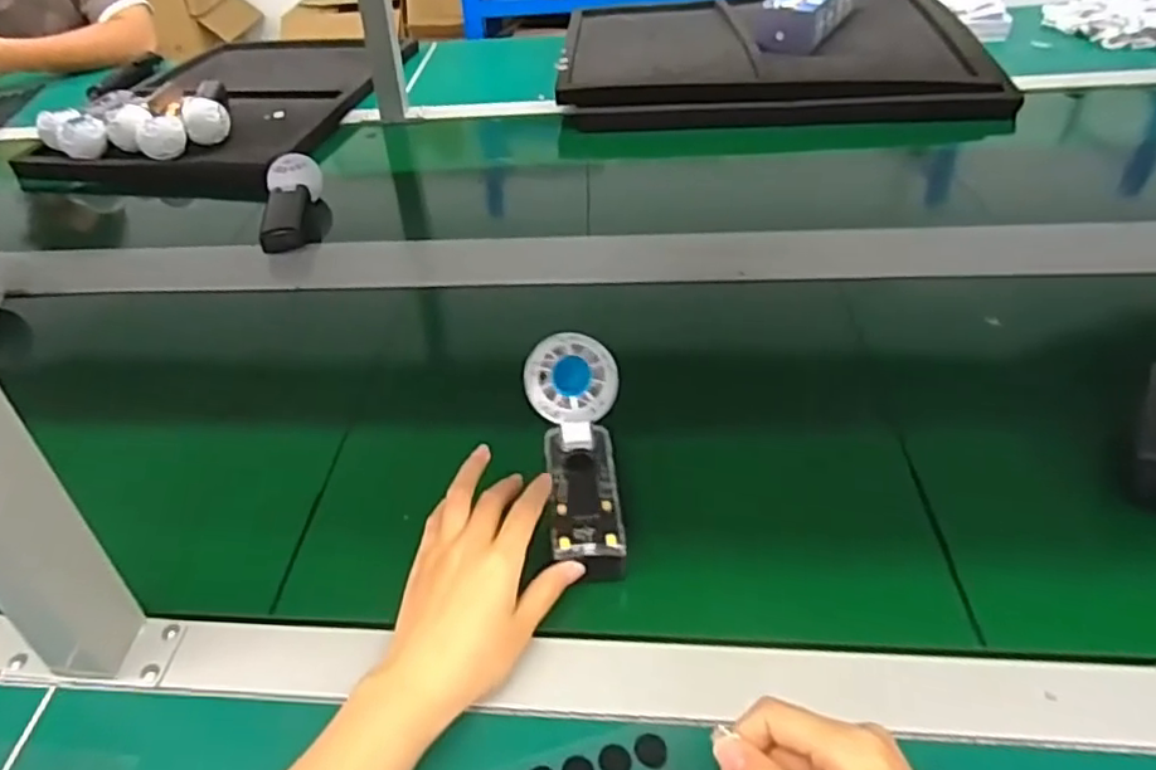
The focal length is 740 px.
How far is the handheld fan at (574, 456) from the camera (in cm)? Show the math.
Endpoints: (579, 332), (588, 574)
Actual size ≈ 16.2 cm
Size in the image = sqrt((588 - 579)^2 + (574 - 332)^2) = 242 px
Depth = focal length * actual size / size in the image = 740 * 16.2 / 242 = 49.5 cm
